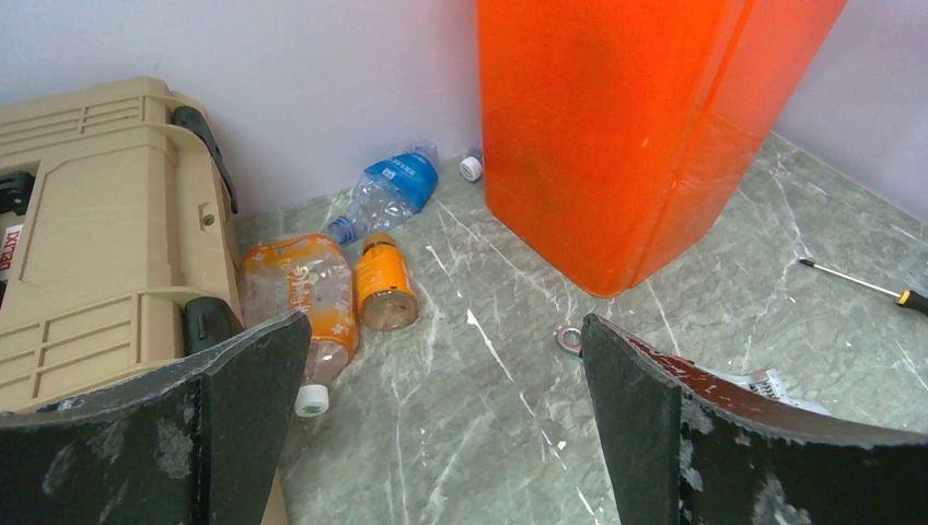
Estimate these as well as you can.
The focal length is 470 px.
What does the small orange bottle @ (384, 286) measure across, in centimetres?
Something like 5.9 cm.
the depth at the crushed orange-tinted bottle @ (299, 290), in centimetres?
Maybe 47.9 cm.
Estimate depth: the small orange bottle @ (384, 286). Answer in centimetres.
I'd estimate 48.0 cm.
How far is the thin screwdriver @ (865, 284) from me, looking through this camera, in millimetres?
547 mm, roughly.
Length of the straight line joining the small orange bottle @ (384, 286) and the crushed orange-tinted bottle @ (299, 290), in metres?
0.087 m
